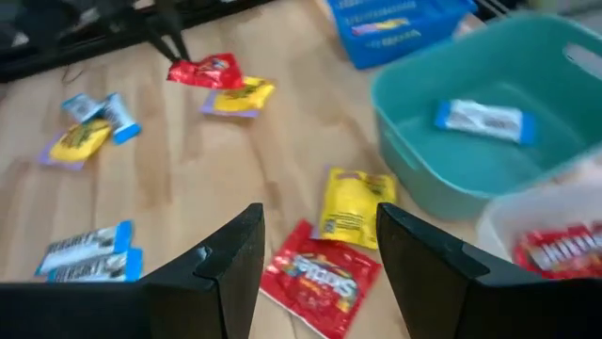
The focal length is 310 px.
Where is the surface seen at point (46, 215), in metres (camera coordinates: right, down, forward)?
(-0.280, 0.052, 0.337)

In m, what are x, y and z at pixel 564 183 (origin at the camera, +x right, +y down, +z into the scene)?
(0.244, 0.014, 0.278)

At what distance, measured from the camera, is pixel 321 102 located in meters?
0.38

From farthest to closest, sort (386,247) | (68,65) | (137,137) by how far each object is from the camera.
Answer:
(68,65) > (137,137) > (386,247)

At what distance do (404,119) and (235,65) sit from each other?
0.615 ft

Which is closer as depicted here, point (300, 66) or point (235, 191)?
point (235, 191)

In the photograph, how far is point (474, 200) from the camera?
0.21 meters

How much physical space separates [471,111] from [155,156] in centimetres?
35.2

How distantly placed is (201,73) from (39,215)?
0.24 m

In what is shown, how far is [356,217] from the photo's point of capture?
0.27 m

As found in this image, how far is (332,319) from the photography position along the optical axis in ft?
0.78

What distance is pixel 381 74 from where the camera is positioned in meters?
0.27

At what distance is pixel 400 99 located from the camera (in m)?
0.31

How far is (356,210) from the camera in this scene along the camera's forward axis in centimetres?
27.1

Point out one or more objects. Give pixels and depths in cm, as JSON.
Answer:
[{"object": "red packet", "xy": [318, 277], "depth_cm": 25.5}, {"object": "yellow packet", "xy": [353, 207], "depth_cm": 27.2}]

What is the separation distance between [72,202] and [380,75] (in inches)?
13.97

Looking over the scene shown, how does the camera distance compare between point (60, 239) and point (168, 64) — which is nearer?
point (60, 239)

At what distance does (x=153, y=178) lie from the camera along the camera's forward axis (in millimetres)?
345
